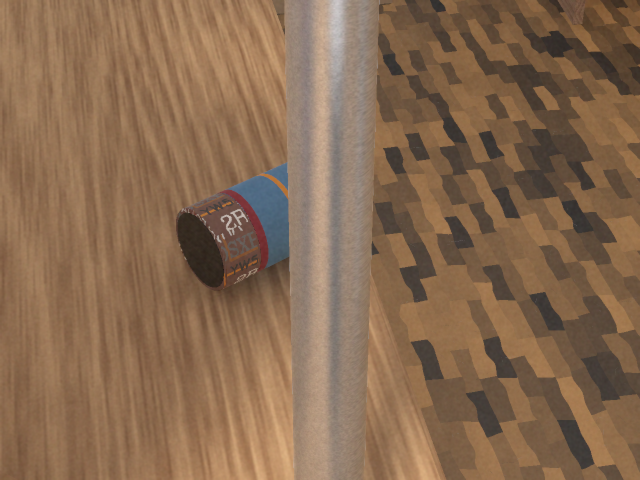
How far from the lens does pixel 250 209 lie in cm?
35.6

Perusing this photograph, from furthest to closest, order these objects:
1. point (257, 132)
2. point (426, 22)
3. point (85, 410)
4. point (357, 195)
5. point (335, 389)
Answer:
point (426, 22)
point (257, 132)
point (85, 410)
point (335, 389)
point (357, 195)

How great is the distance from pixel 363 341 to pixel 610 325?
1.11 meters

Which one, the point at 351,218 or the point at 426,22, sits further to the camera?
the point at 426,22

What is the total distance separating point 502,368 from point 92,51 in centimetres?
81.9

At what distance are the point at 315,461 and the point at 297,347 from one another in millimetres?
25

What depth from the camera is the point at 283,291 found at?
0.37 metres

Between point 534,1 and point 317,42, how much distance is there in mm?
1728

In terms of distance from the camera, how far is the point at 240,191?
1.184 ft

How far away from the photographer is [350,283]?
0.635 feet

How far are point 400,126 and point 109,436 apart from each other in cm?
127.3

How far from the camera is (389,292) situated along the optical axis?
1.32 m

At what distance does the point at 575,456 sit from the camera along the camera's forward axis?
44.70 inches

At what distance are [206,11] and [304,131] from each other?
1.107 feet

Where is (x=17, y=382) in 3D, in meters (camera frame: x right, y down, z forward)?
(-0.081, 0.038, 0.336)

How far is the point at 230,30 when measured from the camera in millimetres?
490

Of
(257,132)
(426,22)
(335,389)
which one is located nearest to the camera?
(335,389)

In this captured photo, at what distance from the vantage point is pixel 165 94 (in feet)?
1.49

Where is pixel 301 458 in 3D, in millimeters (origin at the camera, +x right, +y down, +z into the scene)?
(-3, 38, 220)

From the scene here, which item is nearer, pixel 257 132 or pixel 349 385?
pixel 349 385

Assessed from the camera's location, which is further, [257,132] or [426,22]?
[426,22]

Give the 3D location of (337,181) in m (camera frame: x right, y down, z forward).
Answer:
(0.003, -0.008, 0.181)

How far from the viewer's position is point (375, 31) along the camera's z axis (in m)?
0.17
